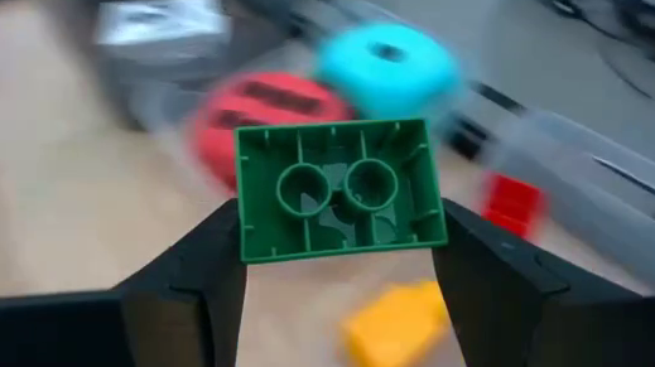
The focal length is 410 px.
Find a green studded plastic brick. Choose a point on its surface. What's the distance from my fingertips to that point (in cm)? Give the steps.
Where the fingertips would meet: at (340, 218), depth ≈ 10.9 cm
Green studded plastic brick: at (340, 191), depth ≈ 9.6 cm
Ahead = object depth − fingertip depth = 9.6 − 10.9 = -1.3 cm
Right of the fingertips ≈ -0.1 cm
Down from the fingertips ≈ -0.9 cm
Total distance = √(ahead² + right² + down²) = √((-1.3)² + (-0.1)² + (-0.9)²) = 1.6 cm
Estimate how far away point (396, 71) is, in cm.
25.3
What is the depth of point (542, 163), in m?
0.240
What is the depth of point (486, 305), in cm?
7.8
